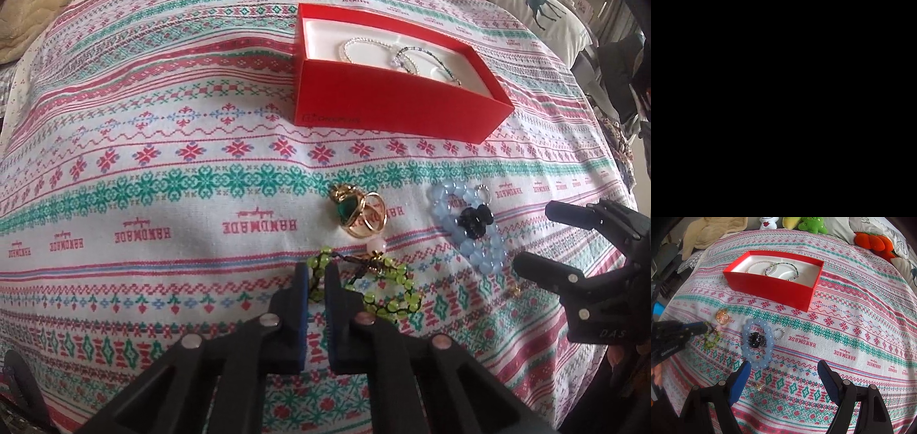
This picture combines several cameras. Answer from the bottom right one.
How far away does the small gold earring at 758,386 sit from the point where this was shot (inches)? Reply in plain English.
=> 4.7 in.
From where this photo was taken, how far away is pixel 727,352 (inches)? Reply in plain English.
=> Roughly 5.6 in from the viewpoint.
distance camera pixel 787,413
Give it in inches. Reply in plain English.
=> 3.6 in from the camera.
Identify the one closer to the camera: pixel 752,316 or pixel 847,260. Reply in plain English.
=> Pixel 752,316 is in front.
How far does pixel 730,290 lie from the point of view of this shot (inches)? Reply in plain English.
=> It's about 8.2 in away.
